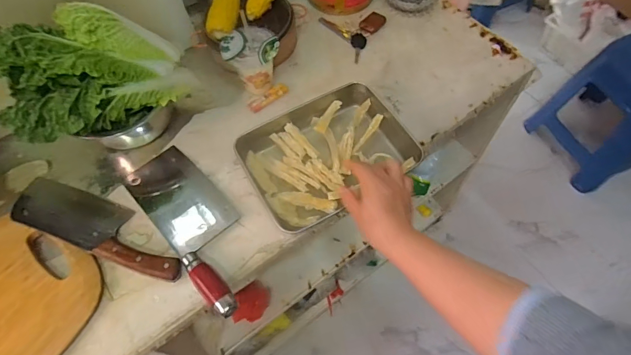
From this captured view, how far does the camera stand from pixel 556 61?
1.63 m

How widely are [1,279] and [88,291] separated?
0.381ft

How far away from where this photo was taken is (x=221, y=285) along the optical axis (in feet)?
1.74

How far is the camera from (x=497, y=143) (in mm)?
1550

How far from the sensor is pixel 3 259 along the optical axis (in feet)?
1.81

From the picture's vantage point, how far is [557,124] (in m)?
1.36

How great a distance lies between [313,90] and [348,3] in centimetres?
21.1

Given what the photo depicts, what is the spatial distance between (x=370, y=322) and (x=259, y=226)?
715 millimetres

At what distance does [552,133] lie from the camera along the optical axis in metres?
1.40

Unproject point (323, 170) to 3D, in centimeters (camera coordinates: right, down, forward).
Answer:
(1.3, -1.1, 59.1)

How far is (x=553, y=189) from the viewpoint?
4.663ft

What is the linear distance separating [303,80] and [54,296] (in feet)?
1.63

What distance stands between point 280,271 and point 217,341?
0.18 m

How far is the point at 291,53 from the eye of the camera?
2.449 feet

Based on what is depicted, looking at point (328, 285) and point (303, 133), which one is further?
point (328, 285)

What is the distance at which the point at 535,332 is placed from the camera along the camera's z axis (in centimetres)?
31.8

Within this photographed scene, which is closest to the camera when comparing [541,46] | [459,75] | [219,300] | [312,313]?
[219,300]

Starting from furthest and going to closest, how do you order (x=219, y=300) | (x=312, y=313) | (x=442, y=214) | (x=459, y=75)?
(x=442, y=214), (x=312, y=313), (x=459, y=75), (x=219, y=300)

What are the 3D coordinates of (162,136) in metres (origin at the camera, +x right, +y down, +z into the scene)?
(-0.252, -0.068, 0.662)

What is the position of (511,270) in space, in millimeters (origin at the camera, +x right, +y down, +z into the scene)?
(632, 298, 1275)

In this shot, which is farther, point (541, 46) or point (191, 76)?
point (541, 46)

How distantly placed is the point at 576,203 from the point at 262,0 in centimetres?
126.8

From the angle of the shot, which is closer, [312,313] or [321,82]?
[321,82]
